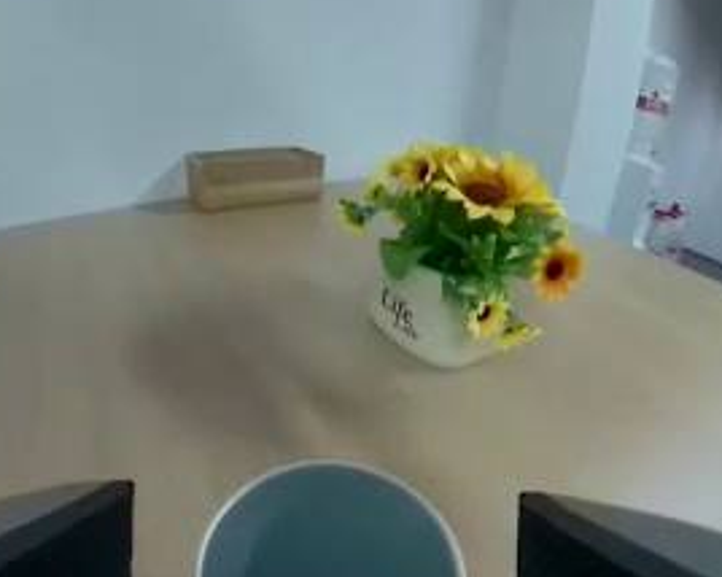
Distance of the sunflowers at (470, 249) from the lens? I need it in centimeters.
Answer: 27.3 centimeters
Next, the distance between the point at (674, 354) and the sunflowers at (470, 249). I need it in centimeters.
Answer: 30.1 centimeters
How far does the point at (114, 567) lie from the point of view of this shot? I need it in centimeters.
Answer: 6.5 centimeters
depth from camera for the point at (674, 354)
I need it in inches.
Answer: 15.1 inches
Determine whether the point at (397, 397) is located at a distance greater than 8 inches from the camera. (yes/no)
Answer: yes
